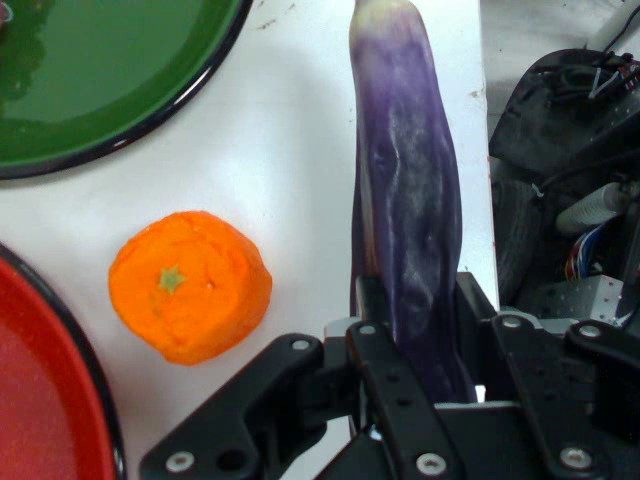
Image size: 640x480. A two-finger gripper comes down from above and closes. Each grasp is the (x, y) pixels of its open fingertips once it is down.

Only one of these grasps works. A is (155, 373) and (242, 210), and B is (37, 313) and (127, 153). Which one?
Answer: A

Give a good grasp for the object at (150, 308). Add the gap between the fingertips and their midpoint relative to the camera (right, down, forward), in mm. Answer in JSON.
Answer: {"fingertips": [[164, 386], [228, 198]], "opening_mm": 82, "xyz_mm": [-51, 21, 252]}

